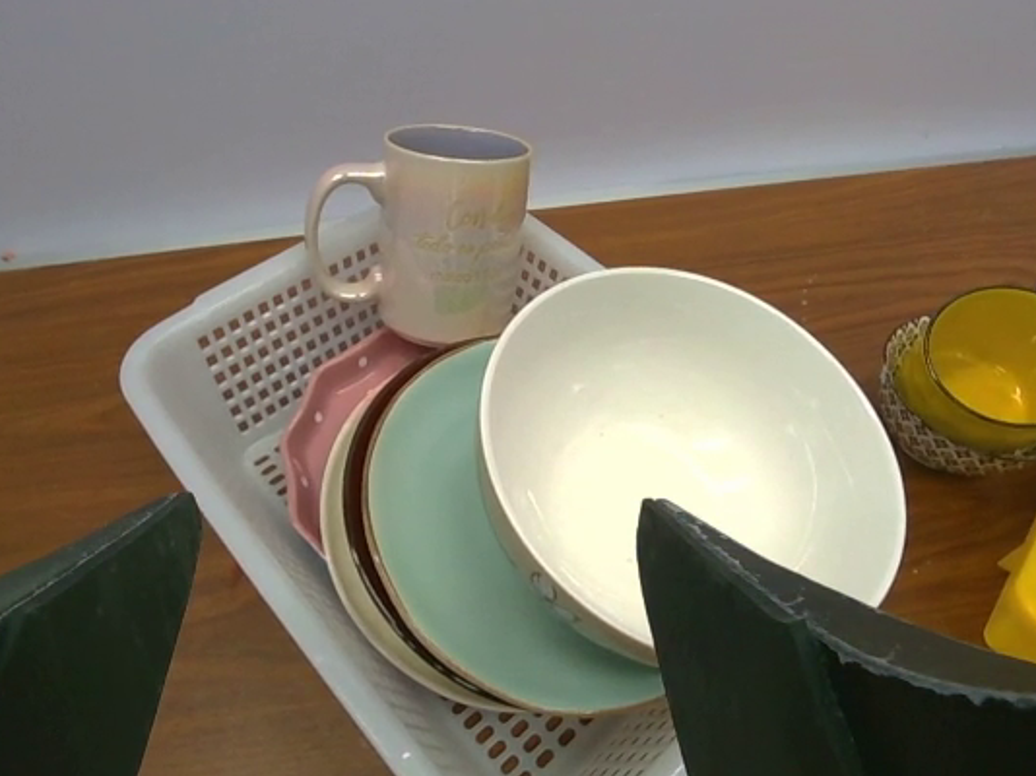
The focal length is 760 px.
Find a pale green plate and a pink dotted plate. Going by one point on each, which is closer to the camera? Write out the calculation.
Pale green plate: at (464, 596), depth ≈ 34.2 cm
Pink dotted plate: at (348, 379), depth ≈ 47.1 cm
Depths: 34.2 < 47.1
Closer to the camera: pale green plate
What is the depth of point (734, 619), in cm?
9.9
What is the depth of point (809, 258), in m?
0.617
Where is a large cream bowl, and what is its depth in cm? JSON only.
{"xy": [641, 383], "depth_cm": 37.8}
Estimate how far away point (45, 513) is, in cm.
47.0
